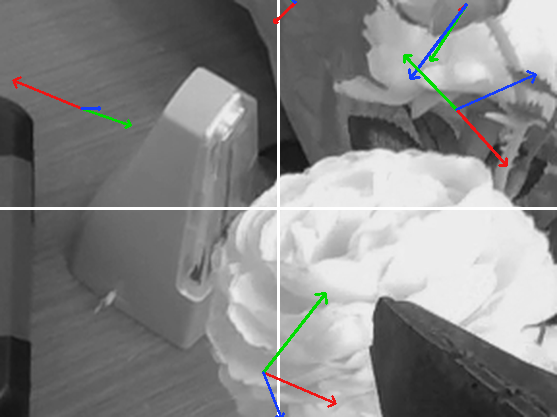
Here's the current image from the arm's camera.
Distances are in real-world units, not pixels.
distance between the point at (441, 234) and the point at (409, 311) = 5 cm
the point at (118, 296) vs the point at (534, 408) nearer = The point at (534, 408)
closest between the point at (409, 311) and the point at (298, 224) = The point at (409, 311)
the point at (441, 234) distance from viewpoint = 18 cm
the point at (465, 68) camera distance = 20 cm
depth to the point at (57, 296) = 56 cm
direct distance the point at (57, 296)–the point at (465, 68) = 42 cm
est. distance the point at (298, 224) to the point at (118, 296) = 39 cm
